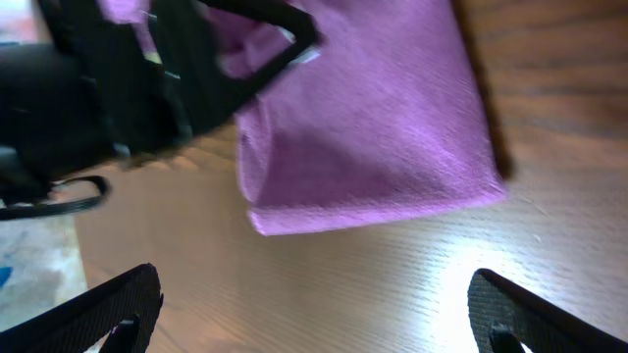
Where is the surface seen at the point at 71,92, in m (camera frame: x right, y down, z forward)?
(-0.090, -0.031, 0.119)

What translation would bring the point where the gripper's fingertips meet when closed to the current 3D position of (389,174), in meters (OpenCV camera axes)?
(0.044, -0.035, 0.085)

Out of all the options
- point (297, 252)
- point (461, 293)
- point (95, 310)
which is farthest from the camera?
point (297, 252)

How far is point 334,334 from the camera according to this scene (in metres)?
0.239

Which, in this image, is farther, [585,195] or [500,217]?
[500,217]

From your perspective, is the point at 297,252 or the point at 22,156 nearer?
the point at 22,156

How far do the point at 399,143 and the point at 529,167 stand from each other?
0.061 meters

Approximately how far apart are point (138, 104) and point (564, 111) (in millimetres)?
170

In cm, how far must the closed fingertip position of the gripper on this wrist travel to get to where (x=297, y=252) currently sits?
15.6

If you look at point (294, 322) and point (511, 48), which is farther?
point (294, 322)

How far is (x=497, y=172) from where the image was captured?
0.497 feet

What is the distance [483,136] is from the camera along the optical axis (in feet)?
0.494

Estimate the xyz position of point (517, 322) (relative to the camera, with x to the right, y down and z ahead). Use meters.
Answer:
(0.048, 0.034, 0.073)

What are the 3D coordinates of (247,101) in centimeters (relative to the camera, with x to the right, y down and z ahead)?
(-2.4, -2.8, 12.2)

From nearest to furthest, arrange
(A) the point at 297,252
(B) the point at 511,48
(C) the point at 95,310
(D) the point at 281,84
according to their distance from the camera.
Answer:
(C) the point at 95,310 < (B) the point at 511,48 < (D) the point at 281,84 < (A) the point at 297,252

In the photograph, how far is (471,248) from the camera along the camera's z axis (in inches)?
6.57

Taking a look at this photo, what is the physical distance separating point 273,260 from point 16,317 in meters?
0.976

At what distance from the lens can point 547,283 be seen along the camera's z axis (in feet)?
0.486

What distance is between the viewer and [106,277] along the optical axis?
55.8 cm

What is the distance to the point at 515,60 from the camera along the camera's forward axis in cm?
14.1

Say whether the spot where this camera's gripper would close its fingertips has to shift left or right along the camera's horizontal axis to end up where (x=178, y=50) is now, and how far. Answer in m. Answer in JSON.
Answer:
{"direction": "left", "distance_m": 0.045}

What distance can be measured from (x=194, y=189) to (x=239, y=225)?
7.3cm

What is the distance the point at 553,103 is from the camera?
0.135 meters

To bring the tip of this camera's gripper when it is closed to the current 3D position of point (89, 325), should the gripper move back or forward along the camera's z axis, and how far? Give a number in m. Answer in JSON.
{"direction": "back", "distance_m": 0.028}

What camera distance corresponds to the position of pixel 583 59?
0.127 metres

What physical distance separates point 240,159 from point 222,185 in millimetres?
60

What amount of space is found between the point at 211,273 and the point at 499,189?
11.16 inches
